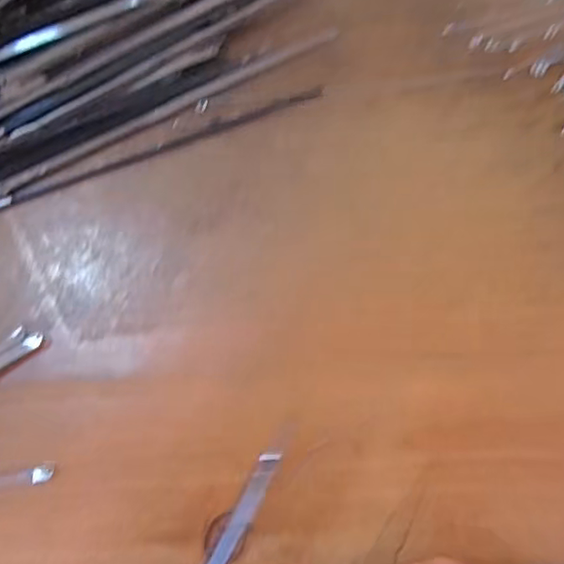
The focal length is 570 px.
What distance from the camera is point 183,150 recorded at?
251mm

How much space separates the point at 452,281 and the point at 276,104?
109 mm

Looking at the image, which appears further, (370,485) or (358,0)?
(358,0)

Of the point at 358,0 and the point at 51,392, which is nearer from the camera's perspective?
the point at 51,392

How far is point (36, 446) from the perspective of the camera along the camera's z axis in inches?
9.14

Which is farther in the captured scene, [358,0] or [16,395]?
[358,0]

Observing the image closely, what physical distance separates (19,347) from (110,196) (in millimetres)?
75

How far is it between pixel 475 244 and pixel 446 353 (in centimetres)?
4.8

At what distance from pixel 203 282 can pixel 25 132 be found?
0.098 meters

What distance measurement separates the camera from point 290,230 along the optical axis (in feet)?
0.818

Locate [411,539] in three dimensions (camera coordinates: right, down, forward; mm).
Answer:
(51, 102, 237)

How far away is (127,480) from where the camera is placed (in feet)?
0.771

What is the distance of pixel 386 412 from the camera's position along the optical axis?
24.5cm

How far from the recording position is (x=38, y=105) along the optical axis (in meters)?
0.233

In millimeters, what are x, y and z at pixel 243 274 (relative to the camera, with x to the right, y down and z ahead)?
(-17, -4, 247)

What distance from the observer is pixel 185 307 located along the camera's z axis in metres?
0.244

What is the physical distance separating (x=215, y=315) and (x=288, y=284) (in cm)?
3.4

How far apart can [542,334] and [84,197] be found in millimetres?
206

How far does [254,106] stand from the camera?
0.837 feet

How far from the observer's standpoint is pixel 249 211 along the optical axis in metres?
0.248

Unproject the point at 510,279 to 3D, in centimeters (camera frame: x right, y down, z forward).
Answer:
(9.6, -0.2, 25.1)
